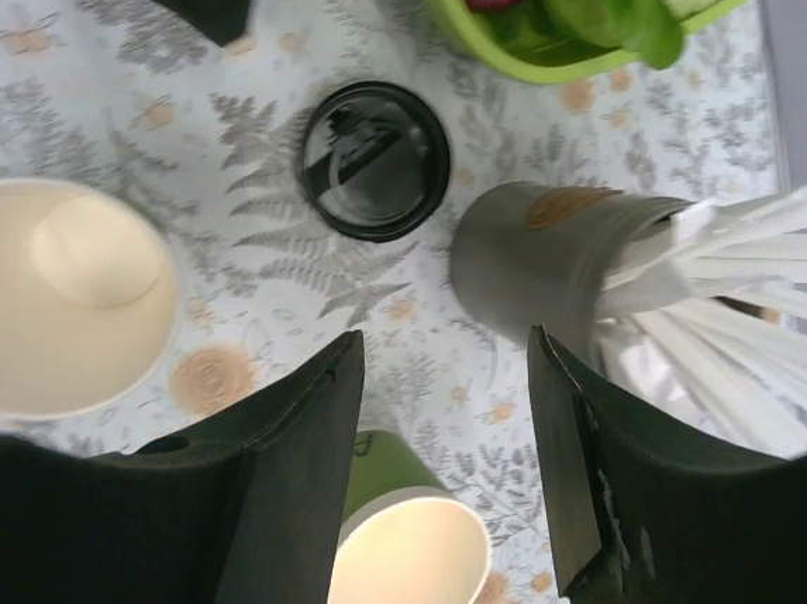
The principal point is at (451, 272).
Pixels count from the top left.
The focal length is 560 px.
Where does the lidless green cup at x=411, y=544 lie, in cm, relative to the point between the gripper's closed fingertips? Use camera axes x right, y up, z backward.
(-1.9, -12.1, -13.4)
